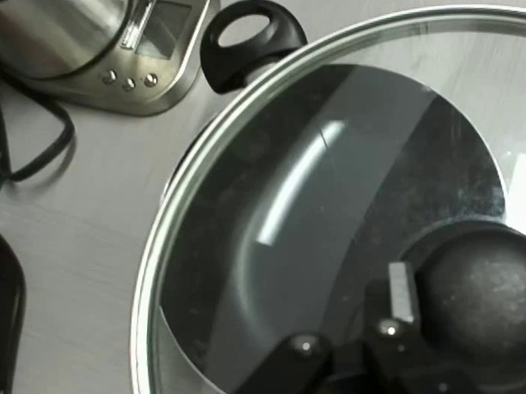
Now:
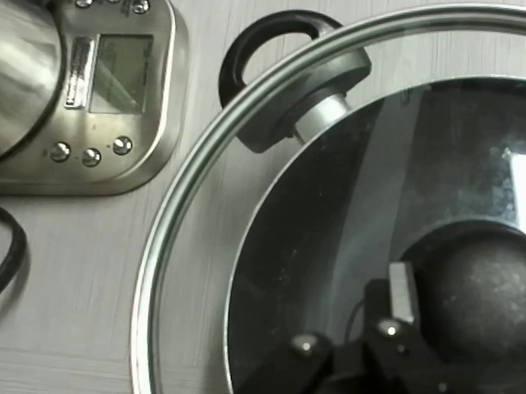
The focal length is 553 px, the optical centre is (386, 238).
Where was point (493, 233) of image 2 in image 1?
moved
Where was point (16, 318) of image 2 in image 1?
[56, 188]
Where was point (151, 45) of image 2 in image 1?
[189, 13]
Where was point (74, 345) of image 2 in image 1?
[89, 215]
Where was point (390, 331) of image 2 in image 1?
on the gripper
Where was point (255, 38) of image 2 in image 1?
[233, 14]
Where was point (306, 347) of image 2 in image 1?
on the gripper
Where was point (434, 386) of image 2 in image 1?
on the gripper
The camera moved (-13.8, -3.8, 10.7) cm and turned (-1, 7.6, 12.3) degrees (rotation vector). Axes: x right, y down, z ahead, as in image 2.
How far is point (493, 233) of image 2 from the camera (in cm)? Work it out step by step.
Match in image 1: it moved, so can't triangulate
Depth by eye ~ 17.8 cm
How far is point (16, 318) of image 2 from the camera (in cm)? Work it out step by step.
Match in image 1: (56, 188)
Lens distortion: small
With the camera's turn undone = (56, 188) rotated by (1, -7.6, -12.3) degrees = (-57, 260)
Parallax in x = -57 - 16 = -73 px
Pixels from centre = -57 - 386 = -443 px
Depth = (focal length * move right - pixels from centre * move ahead) / parallax = (553 * (-13.8) - (-443) * 10.7) / (-73) = (-7631.4 - (-4740.1)) / (-73) = -2891.3 / (-73) = 39.6 cm
